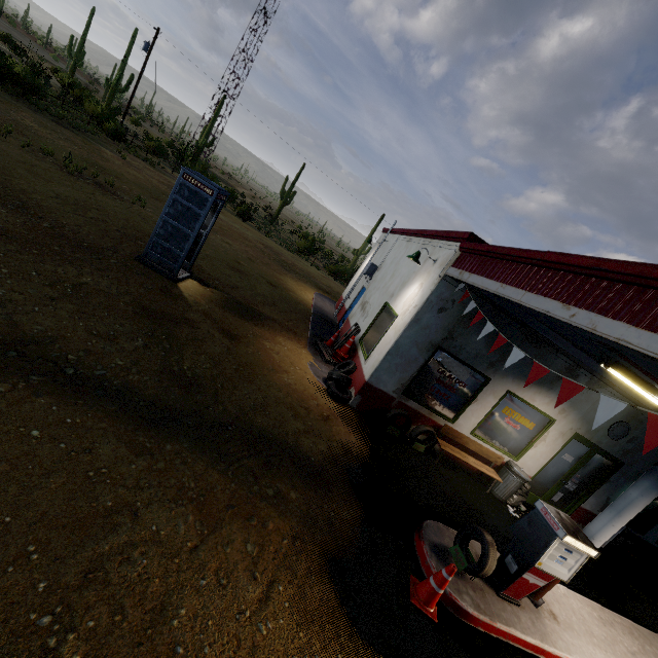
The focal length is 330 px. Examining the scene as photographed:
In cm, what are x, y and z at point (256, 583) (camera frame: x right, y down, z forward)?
(-76, 266, 345)

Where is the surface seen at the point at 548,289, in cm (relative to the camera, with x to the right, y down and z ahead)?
(292, -53, 437)

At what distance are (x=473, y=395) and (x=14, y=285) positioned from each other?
9.63m

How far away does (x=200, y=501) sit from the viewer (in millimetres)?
3865

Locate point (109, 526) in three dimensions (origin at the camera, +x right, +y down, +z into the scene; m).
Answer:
(-2.08, 1.88, 3.12)

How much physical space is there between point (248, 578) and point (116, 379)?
3.17m

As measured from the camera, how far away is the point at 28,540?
2713 mm

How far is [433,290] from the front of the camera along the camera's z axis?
773 cm

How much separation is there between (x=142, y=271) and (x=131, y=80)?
37.6 m

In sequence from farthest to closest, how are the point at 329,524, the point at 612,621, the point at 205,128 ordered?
the point at 205,128 → the point at 612,621 → the point at 329,524

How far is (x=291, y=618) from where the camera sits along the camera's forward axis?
337 cm

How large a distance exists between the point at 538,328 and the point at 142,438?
8.34 m

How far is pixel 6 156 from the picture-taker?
9641mm

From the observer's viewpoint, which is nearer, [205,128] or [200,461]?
[200,461]

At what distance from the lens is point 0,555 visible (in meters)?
2.54

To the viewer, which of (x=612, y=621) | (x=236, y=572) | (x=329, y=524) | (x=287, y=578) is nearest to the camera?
(x=236, y=572)

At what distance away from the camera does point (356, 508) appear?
5.36 metres

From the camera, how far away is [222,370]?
21.3 feet

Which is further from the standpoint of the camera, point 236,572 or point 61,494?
point 236,572

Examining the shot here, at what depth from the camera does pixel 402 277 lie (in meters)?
10.4

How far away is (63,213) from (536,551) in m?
12.3

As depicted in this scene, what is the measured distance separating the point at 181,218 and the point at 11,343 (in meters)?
5.14

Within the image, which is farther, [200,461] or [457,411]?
[457,411]
